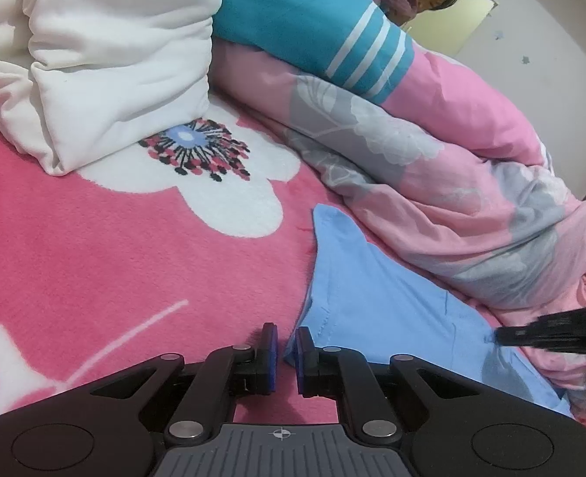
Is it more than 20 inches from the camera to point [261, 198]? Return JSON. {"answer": false}
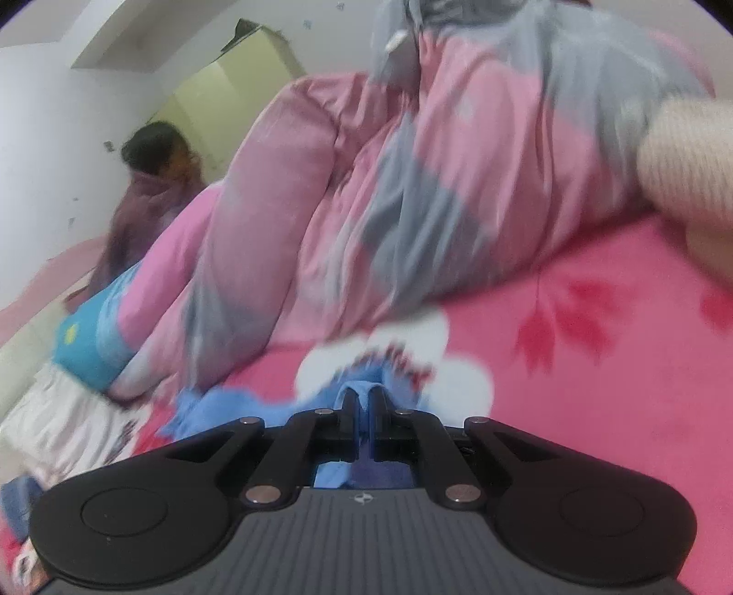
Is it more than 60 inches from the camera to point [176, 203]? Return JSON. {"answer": false}
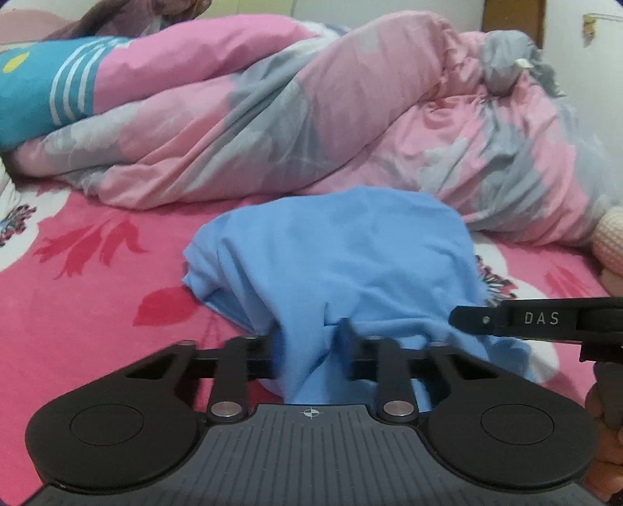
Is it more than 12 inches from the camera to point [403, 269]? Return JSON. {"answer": false}
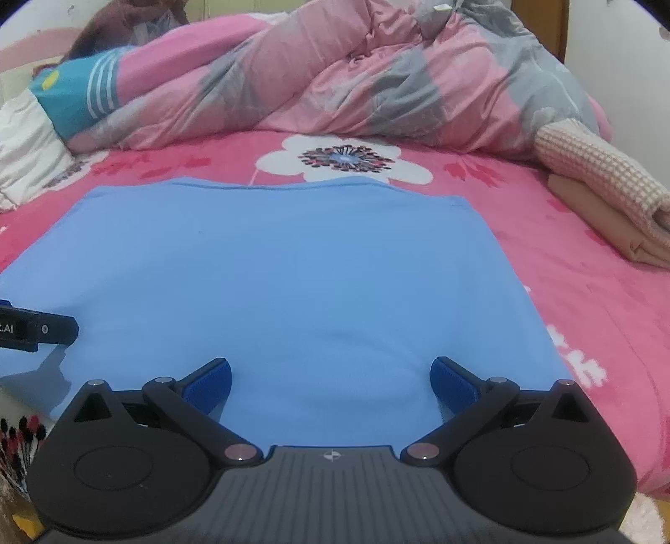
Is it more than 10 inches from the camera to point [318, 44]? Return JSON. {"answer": true}
